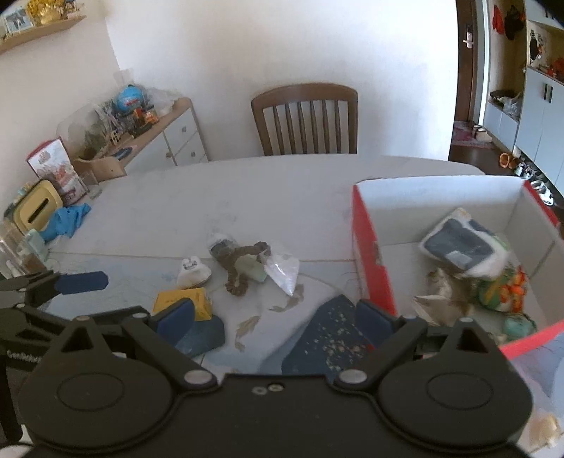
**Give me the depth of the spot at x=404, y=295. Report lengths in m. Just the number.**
0.291

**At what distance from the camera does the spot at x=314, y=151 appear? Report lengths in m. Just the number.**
1.181

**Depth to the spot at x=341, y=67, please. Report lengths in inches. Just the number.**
36.5

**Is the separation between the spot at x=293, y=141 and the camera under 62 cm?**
Nope

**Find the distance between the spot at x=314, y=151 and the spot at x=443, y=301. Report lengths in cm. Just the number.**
106.7

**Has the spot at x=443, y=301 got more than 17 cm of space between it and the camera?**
Yep

